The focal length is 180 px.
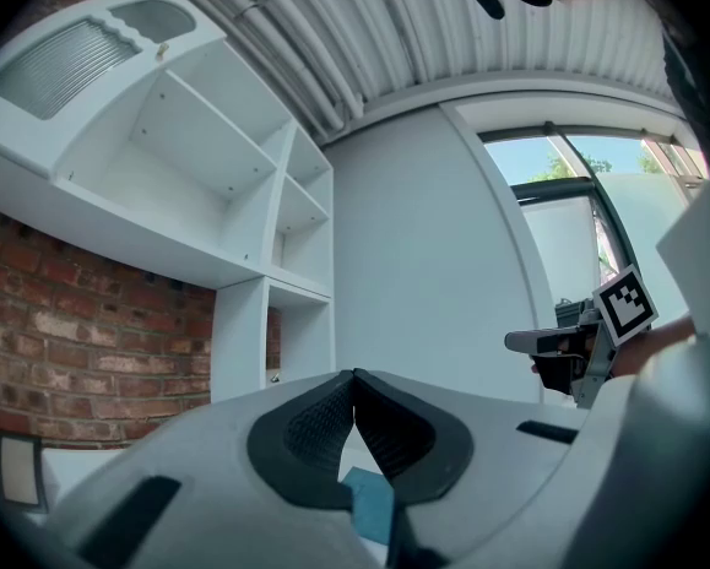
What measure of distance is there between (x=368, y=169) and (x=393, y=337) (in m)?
1.058

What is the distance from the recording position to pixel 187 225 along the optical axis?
15.34 inches

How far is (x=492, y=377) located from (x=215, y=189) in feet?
3.951

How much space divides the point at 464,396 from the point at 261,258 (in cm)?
40.3

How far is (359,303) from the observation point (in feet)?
3.027

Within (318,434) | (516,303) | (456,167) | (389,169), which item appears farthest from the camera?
(389,169)

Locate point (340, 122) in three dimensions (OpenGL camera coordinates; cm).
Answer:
(-8.9, 112.5, -102.6)

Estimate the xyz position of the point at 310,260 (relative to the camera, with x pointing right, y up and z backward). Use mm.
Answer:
(-164, 89, -674)

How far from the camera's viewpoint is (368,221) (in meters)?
1.019

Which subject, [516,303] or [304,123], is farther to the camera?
[304,123]

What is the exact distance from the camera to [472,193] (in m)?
0.804

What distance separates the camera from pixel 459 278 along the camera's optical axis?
75.4 centimetres

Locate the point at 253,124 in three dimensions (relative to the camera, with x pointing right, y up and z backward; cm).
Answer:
(-38.0, 61.0, -50.8)

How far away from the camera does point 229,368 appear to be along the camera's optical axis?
1.176 feet

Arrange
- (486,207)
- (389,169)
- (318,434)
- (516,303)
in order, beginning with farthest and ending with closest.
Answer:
(389,169), (486,207), (516,303), (318,434)

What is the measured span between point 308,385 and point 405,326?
77.1cm

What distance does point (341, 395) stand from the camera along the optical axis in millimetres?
89

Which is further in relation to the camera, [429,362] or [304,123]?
[304,123]

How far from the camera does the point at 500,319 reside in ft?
2.114

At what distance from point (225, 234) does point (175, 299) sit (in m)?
0.239

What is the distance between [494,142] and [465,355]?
5.396ft

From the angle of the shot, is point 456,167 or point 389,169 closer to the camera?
point 456,167

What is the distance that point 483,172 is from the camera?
796 millimetres
